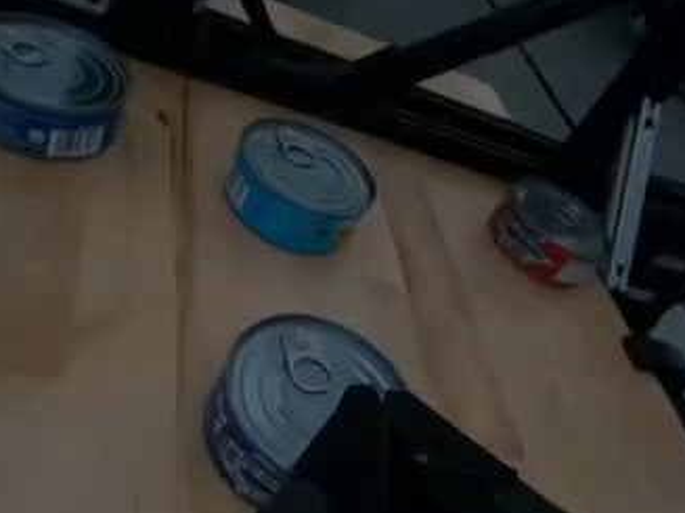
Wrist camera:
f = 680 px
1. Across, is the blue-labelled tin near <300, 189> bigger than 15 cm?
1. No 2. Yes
1. No
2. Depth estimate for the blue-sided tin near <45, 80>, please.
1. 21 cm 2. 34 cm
2. 34 cm
